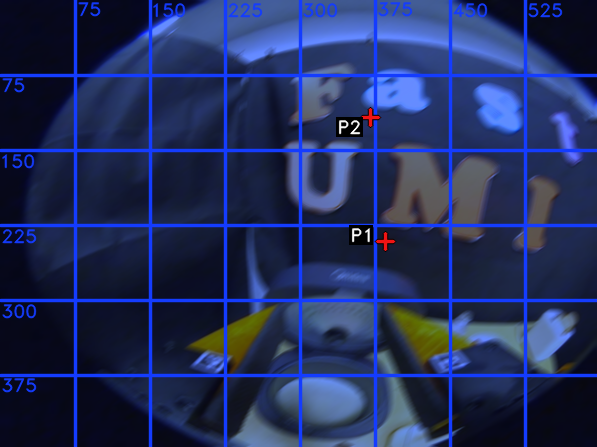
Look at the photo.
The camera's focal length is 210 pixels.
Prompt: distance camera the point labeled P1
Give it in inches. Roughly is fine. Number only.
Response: 27

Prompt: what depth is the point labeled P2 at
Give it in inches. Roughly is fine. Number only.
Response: 25

